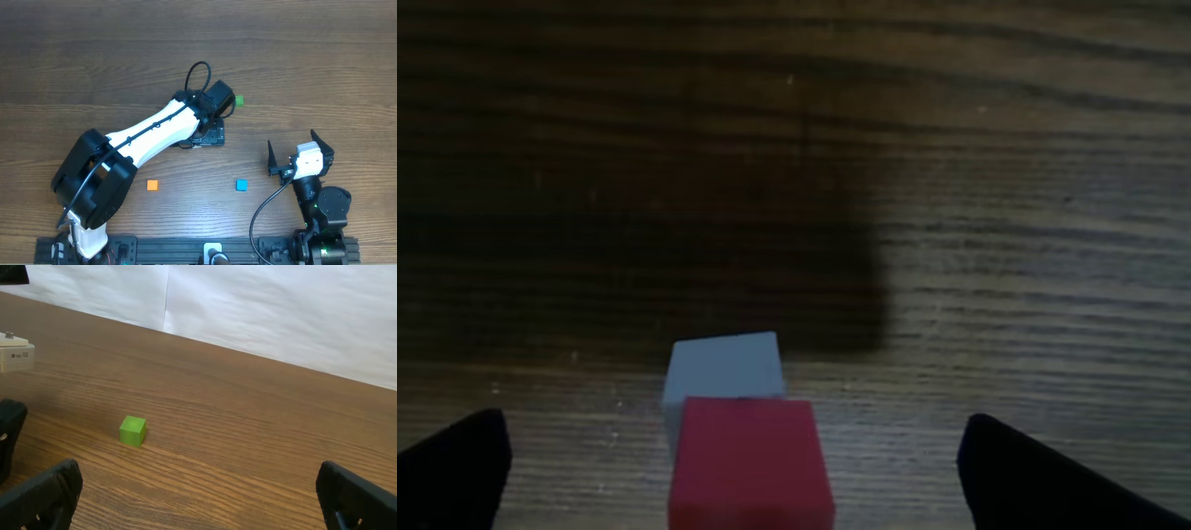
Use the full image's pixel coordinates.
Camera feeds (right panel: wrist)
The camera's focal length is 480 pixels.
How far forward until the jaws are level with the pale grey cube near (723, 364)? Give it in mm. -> about 17 mm
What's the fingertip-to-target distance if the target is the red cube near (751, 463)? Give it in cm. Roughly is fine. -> about 2 cm
